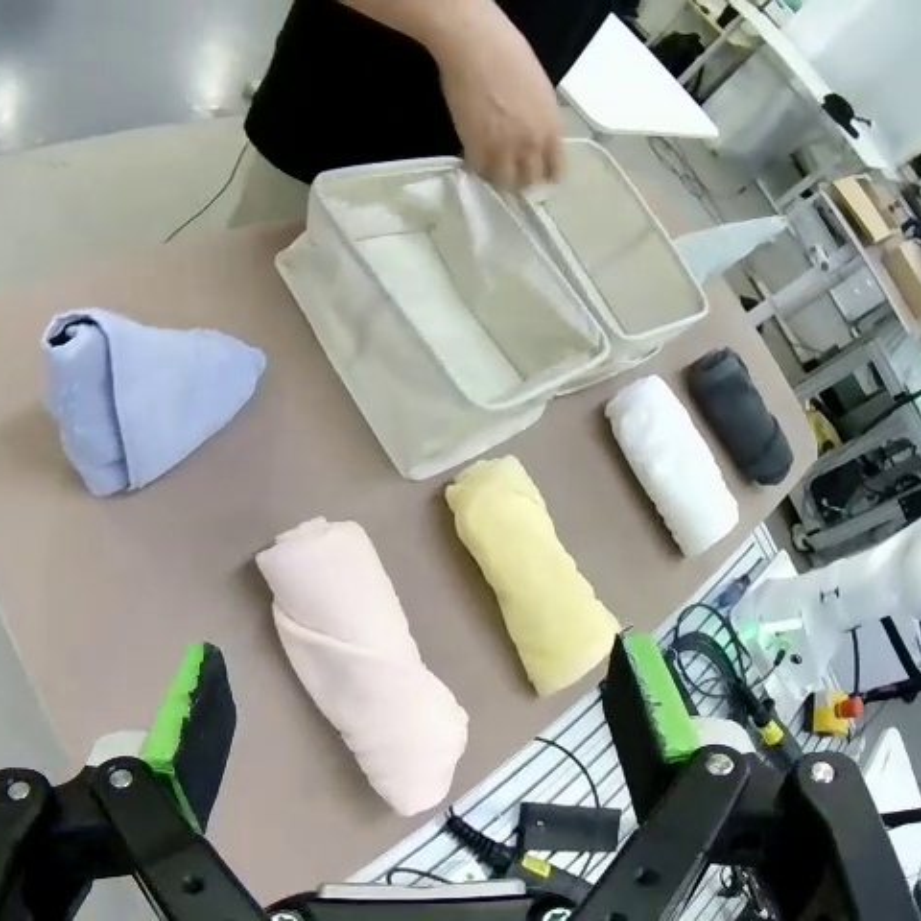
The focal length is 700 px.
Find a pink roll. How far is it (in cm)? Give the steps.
Location: (361, 659)
Edge pixels: (291, 530), (440, 801)
Apparent span = √((440 - 291)² + (801 - 530)²) = 309 px
Physical span ≈ 25.3 cm
Distance from the camera = focal length · physical span / apparent span = 700 · 25.3 / 309 = 57.3 cm
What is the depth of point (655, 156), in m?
3.21
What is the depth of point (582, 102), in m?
1.18
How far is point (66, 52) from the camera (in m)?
1.78
